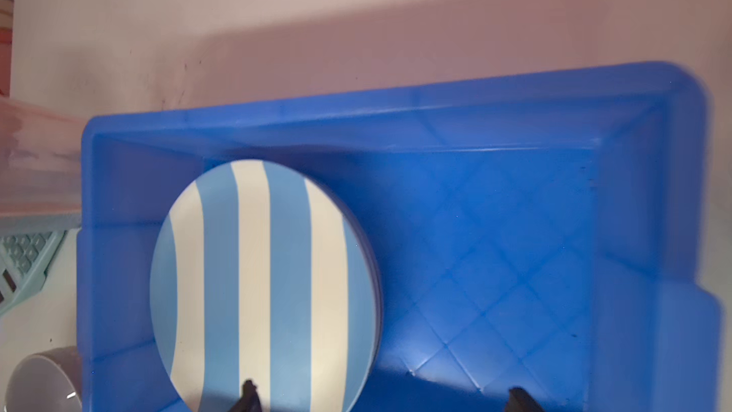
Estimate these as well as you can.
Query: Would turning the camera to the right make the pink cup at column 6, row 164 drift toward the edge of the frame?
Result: yes
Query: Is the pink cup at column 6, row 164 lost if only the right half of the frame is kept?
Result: yes
